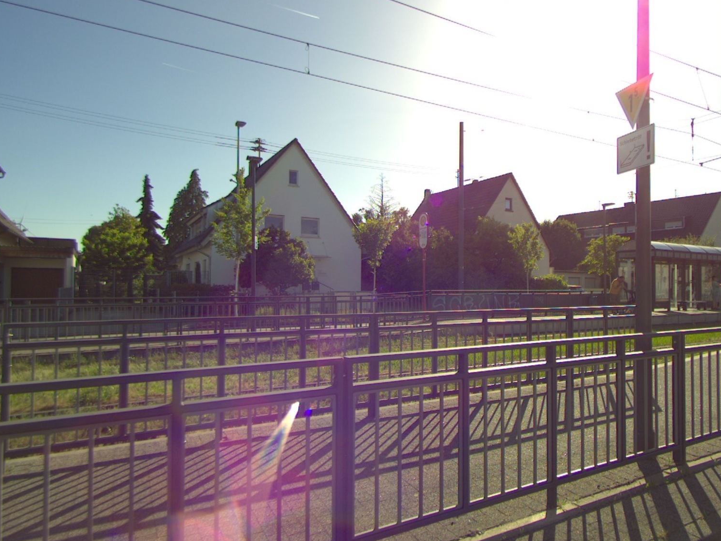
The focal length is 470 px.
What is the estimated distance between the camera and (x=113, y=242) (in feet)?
105

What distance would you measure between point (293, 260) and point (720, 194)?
177 ft

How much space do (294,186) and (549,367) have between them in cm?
2334

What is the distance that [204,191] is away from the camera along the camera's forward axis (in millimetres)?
53557

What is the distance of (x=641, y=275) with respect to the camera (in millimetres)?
3604

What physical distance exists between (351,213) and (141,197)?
40.0 m

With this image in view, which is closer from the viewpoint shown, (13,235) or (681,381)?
(681,381)

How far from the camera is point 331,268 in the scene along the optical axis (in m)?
30.2

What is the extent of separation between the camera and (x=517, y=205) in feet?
124

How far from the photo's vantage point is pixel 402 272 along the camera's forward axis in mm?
32494

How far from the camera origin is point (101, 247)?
3310 cm

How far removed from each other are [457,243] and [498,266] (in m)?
3.88

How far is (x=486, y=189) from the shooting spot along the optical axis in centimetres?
3745

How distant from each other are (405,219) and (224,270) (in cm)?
1458

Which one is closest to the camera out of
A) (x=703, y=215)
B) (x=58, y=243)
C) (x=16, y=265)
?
(x=16, y=265)

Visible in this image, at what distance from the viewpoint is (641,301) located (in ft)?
11.8

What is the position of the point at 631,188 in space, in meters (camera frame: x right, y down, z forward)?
(2.14, -0.62, 3.60)

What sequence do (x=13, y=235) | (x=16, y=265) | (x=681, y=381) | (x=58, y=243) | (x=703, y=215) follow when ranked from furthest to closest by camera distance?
(x=703, y=215)
(x=58, y=243)
(x=13, y=235)
(x=16, y=265)
(x=681, y=381)

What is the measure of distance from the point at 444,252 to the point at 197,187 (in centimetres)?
3310

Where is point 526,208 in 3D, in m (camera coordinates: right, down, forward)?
(13.71, -4.90, 38.16)

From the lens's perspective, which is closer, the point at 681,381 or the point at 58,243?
the point at 681,381

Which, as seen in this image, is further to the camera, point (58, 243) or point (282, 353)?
point (58, 243)

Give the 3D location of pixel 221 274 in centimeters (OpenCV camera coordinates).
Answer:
(-777, 20, 2713)
